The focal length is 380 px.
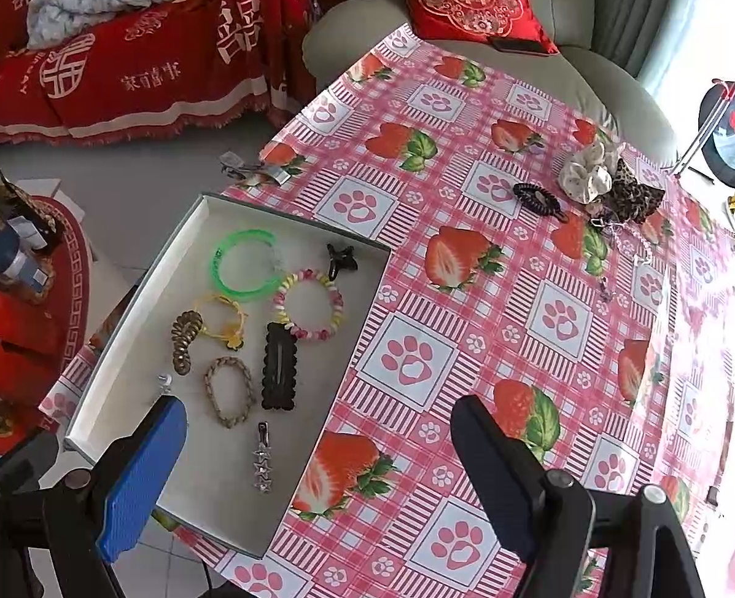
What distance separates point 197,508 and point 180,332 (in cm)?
16.2

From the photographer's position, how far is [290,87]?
0.94 meters

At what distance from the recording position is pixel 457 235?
1.323ft

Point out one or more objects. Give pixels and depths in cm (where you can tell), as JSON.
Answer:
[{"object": "braided bracelet", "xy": [229, 392]}, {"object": "green bangle", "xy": [245, 264]}, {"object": "pastel bead bracelet", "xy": [309, 304]}, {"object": "black hair clip", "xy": [278, 365], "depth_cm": 32.0}, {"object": "shallow white tray", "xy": [130, 335], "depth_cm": 31.5}, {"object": "black coil tie", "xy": [539, 201]}]

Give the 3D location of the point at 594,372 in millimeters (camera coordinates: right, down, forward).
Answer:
(246, 76, 349)

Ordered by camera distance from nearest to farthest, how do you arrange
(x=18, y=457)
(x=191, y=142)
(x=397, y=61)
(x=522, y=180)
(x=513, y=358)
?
1. (x=18, y=457)
2. (x=513, y=358)
3. (x=522, y=180)
4. (x=397, y=61)
5. (x=191, y=142)

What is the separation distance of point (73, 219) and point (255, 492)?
2.370ft

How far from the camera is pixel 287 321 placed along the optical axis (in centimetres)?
33.4

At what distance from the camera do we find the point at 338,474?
0.968 ft

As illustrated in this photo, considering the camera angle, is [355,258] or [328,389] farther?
[355,258]

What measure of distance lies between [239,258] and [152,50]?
0.97 m

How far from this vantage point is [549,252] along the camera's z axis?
0.41m

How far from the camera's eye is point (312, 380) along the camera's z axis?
321 mm

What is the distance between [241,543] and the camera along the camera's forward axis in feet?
0.81

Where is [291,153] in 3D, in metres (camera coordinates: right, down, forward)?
(-0.092, -0.184, 0.446)

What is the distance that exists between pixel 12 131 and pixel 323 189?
1634 mm

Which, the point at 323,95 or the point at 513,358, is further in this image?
the point at 323,95

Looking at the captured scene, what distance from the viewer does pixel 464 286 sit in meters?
0.38
